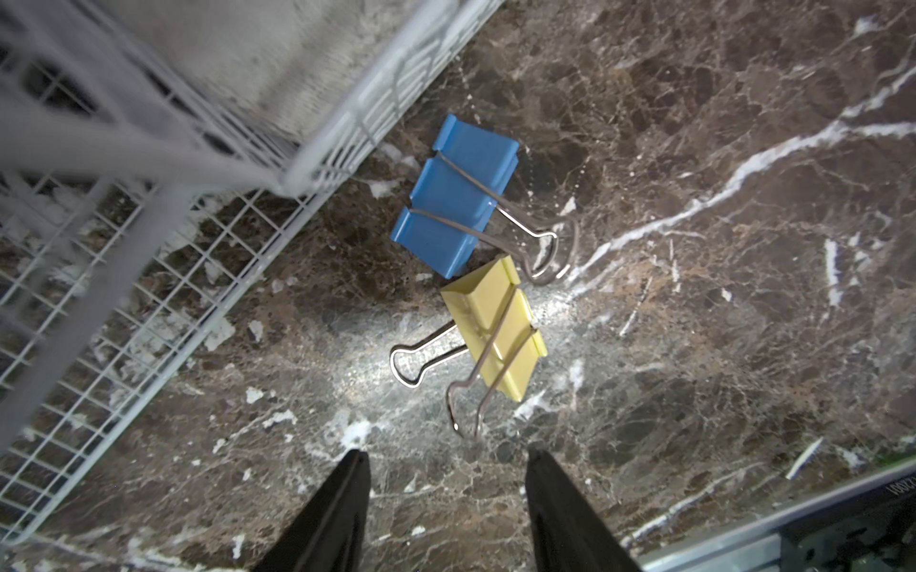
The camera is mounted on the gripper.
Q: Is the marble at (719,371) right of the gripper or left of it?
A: right
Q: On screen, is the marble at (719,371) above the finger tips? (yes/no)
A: yes
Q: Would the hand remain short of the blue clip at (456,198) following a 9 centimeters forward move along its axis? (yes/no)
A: no
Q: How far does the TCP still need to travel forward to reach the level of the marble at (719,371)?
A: 0.076 meters
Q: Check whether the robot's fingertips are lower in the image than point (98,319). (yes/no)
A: yes
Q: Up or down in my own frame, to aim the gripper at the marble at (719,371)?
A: down
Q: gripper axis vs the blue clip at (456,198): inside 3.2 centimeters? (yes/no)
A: no
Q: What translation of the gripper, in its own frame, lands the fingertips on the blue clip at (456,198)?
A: 0.003 meters right; 0.060 meters up; 0.061 meters forward
